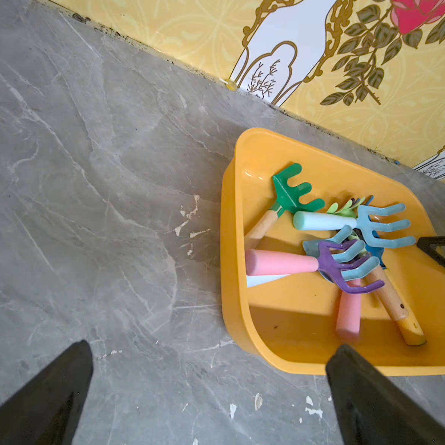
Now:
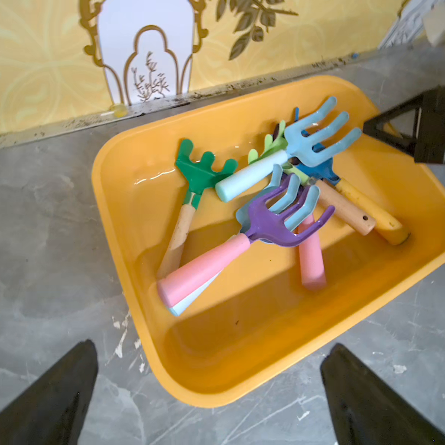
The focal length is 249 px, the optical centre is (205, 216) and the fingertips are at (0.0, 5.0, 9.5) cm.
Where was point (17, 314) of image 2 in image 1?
[116, 158]
